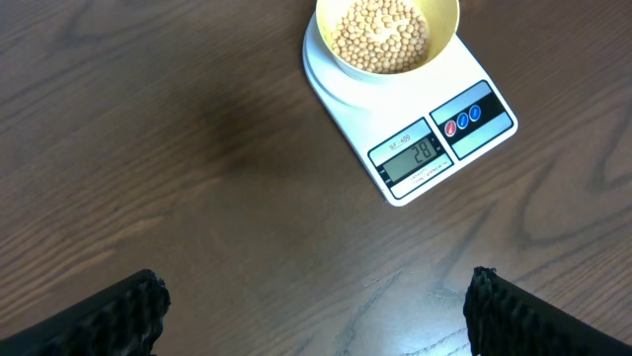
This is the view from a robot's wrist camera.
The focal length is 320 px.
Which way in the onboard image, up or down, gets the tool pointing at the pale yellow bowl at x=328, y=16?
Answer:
up
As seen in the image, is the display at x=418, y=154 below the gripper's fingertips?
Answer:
no
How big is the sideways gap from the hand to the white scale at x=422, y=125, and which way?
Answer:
right: 4.0 in
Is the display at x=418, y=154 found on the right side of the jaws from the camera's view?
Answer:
yes
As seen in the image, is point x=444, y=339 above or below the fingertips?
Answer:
below
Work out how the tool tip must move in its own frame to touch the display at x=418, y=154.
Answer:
right: 3.8 in, down: 1.7 in, forward: 8.6 in
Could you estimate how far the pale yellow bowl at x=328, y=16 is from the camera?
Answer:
11.5 in
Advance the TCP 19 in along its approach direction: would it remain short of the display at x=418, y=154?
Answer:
no
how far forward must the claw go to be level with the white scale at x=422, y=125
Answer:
9.2 in
